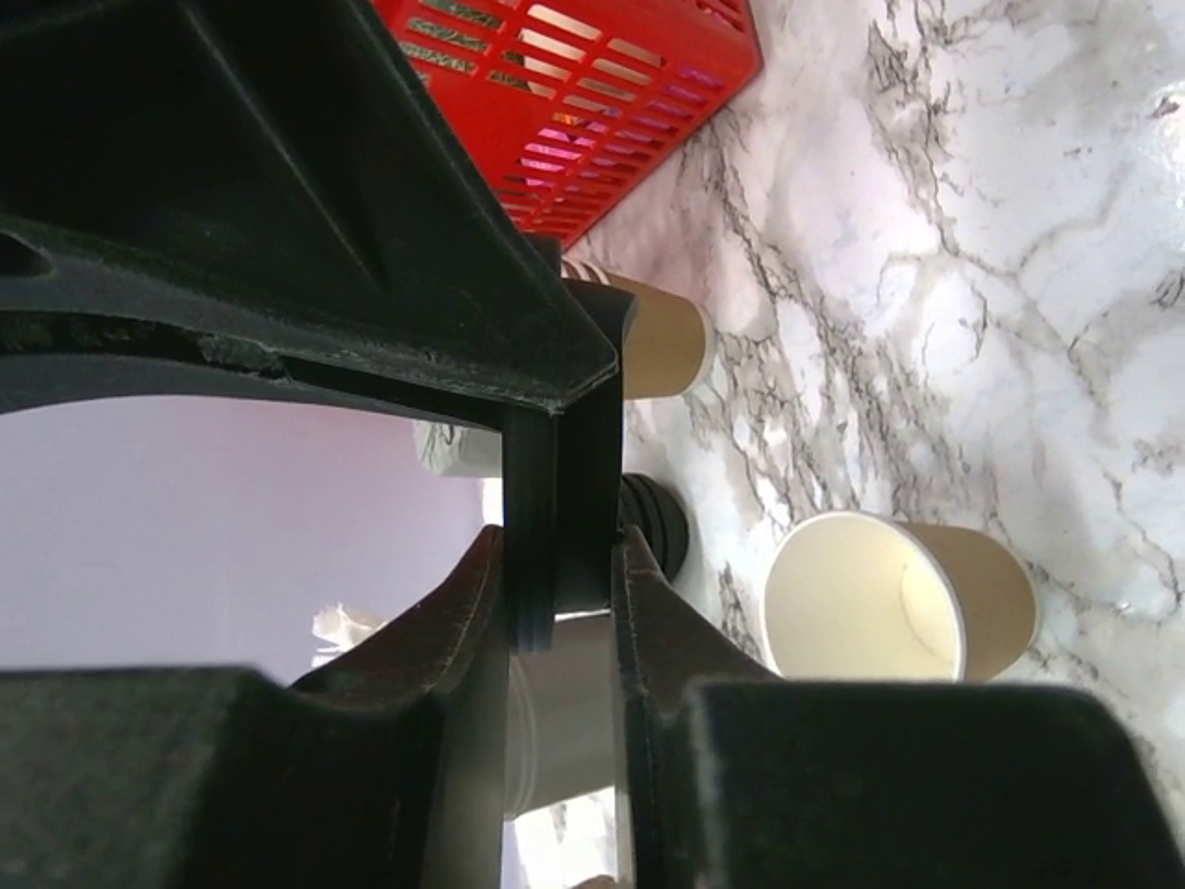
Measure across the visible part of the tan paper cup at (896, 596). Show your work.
True size ~ 10.9 cm
Opposite edges: (765, 594), (1034, 599)
Apparent size = sqrt((1034 - 765)**2 + (599 - 594)**2) = 269 px
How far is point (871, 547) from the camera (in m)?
0.33
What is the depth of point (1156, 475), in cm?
27.1
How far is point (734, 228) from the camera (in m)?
0.45
